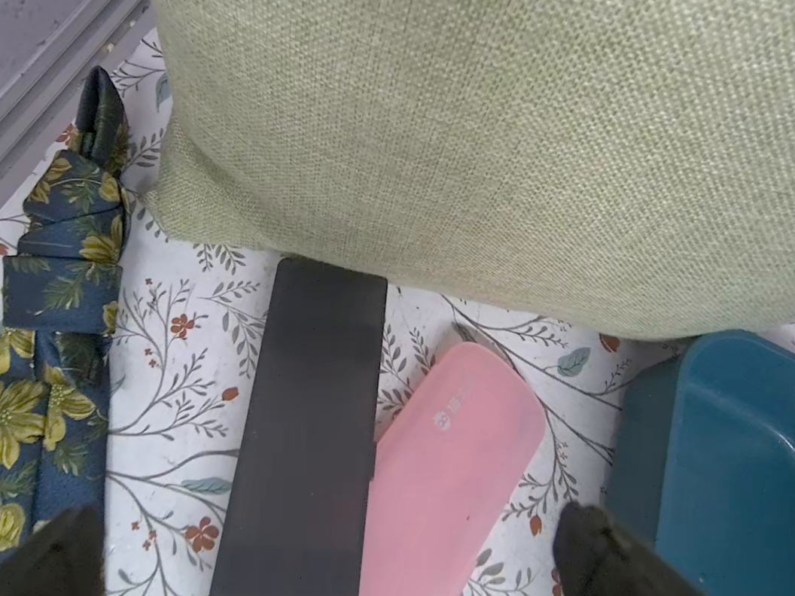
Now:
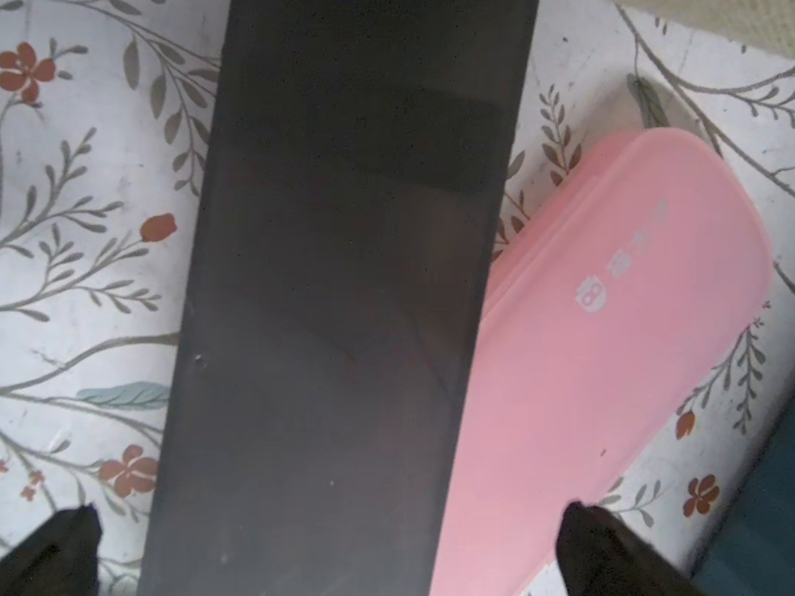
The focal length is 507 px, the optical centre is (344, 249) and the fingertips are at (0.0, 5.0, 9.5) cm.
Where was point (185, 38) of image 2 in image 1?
[248, 311]
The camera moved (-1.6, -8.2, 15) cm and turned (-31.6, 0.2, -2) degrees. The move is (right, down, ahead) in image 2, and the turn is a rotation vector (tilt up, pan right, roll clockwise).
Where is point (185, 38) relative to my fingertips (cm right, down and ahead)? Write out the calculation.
In image 1: (248, 311)
Lens distortion: small
With the camera's turn undone = (248, 311) rotated by (31.6, -0.2, 2) degrees = (240, 13)
Disparity in x = 240 − 185 = 55 px
Pixels from centre = 240 − 344 = -104 px
Depth = (focal length × move right − pixels from centre × move ahead) ÷ disparity = (507 × (-1.6) − (-104) × 15) ÷ 55 = (-811.2 − (-1560)) ÷ 55 = 748.8 ÷ 55 = 13.6 cm
Right of the camera ≈ -4.3 cm
Down from the camera ≈ -5.3 cm
From the fingertips = (right, down, depth) − fingertips = (-4.3, -5.3, 13.6) − (0.0, 5.0, 9.5) = (-4.3, -10.3, 4.1) cm
Is that point where the fingertips would close? no
